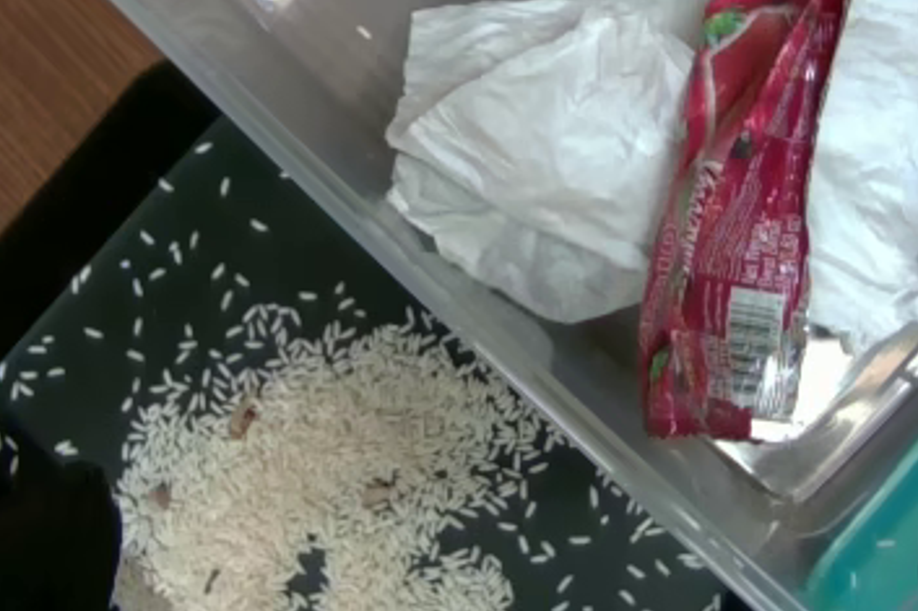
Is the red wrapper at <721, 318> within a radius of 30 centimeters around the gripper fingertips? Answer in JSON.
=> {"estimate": true}
